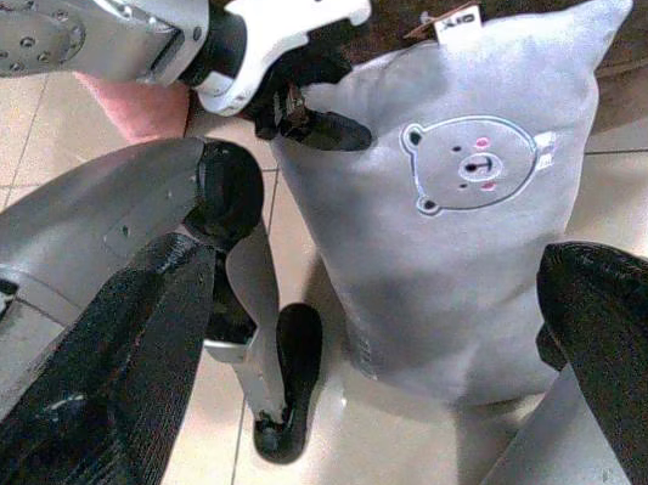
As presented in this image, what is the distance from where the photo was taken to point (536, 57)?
287mm

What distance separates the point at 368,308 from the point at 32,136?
790mm

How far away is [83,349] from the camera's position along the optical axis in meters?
0.066

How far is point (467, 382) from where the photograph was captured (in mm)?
530

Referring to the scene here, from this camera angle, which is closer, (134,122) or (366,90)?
(366,90)

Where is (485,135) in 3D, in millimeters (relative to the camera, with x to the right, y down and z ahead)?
(105, -70, 312)

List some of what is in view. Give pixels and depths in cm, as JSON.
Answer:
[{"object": "small tag", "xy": [451, 22], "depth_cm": 28.9}]

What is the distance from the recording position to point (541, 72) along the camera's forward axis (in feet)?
0.950

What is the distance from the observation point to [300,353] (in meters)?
0.639

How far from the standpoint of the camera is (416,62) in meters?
0.301

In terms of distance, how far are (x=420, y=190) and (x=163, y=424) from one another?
296 mm

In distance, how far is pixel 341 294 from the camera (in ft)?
1.572

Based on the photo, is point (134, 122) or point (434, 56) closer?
point (434, 56)

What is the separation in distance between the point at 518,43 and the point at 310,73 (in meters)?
0.127

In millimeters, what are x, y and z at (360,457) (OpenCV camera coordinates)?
(45, 264, 612)

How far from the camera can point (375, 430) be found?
2.011 ft

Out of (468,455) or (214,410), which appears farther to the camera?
(214,410)

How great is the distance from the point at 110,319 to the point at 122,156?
298 millimetres
